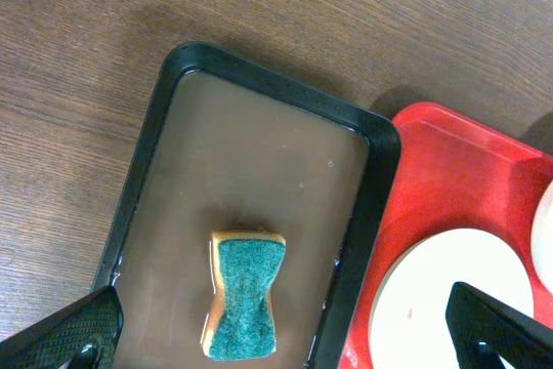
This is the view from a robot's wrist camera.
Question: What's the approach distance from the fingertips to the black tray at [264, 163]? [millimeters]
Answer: 182 millimeters forward.

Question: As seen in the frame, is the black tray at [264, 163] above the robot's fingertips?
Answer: Yes.

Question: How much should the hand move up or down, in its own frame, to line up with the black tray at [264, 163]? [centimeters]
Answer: The up/down offset of the black tray at [264, 163] from the tool axis, in the gripper's frame, is 3.2 centimeters down.

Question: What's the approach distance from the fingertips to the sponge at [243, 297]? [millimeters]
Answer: 111 millimeters forward.

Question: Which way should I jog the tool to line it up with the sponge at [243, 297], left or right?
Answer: Left, that's it.

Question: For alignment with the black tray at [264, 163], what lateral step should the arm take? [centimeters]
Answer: 1.8 centimeters to the left to line up with the black tray at [264, 163].

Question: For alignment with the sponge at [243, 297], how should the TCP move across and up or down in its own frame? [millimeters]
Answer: In the gripper's frame, pointing the fingers straight at the sponge at [243, 297] calls for a shift of 31 millimeters to the left and 109 millimeters down.

